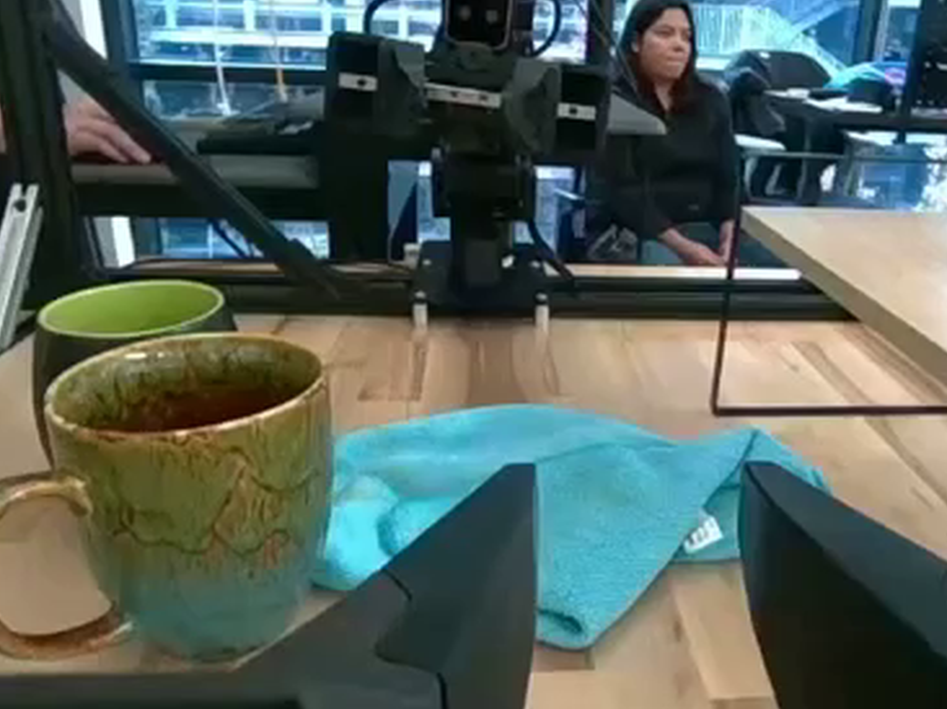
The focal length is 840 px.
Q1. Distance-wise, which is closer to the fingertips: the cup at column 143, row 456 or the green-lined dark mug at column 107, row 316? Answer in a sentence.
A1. Between the cup at column 143, row 456 and the green-lined dark mug at column 107, row 316, my fingertips are closest to the cup.

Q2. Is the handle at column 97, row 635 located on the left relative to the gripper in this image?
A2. yes

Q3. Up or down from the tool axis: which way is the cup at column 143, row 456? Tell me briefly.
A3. Move down.

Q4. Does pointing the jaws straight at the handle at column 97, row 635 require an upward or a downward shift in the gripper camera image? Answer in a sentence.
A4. In my own camera frame, to point at the handle at column 97, row 635 I have to go down.

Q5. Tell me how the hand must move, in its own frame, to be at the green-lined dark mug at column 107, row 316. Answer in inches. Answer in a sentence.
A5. Move 9.7 in to the left, 3.0 in down and 12.1 in forward.

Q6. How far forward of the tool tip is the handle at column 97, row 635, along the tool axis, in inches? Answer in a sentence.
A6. The approach depth from the fingertips to the handle at column 97, row 635 is about 5.7 in.

